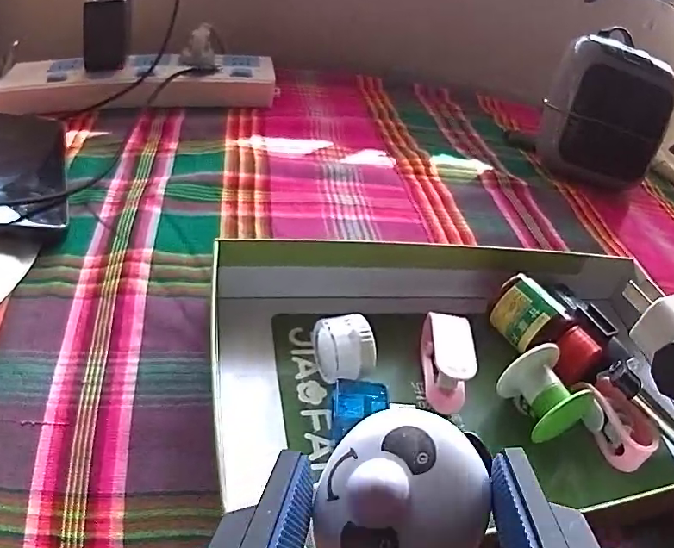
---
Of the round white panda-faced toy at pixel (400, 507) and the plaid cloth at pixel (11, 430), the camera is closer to the round white panda-faced toy.
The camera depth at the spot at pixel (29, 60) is 50.8 centimeters.
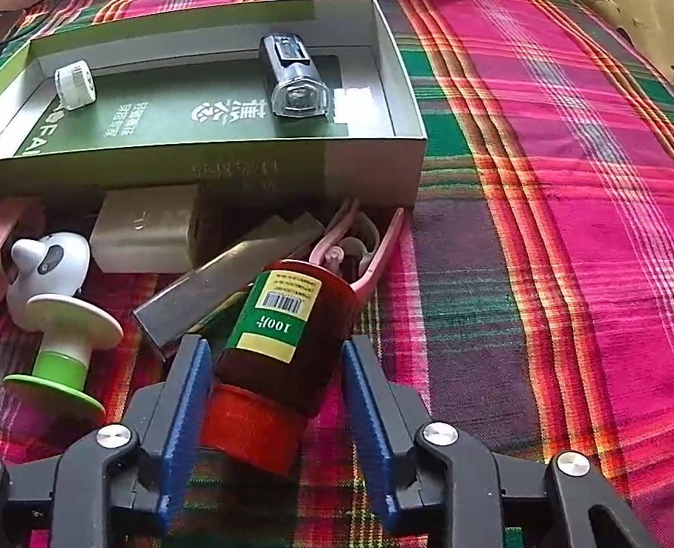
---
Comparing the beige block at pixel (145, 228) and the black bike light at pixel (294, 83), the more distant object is the black bike light.
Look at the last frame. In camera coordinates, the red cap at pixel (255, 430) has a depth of 10.3 centimeters.
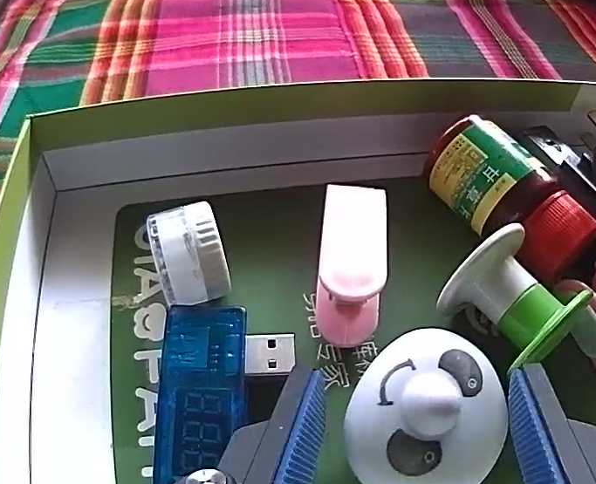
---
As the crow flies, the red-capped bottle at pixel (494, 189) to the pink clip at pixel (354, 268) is 5.1 centimeters.
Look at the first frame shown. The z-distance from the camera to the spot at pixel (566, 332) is 22.9 centimeters.
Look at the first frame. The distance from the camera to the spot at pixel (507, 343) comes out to 25.7 centimeters.
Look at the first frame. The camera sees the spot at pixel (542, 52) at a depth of 56.0 centimeters.
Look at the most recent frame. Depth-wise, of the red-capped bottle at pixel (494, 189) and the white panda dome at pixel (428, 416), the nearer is the white panda dome.
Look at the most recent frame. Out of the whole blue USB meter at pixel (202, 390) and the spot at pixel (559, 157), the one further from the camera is the spot at pixel (559, 157).
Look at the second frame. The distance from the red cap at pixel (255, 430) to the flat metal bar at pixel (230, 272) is 6.4 centimeters.
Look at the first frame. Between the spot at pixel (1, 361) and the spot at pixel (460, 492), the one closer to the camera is the spot at pixel (460, 492).
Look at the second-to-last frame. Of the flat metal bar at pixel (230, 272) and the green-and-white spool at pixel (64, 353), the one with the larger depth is the flat metal bar.
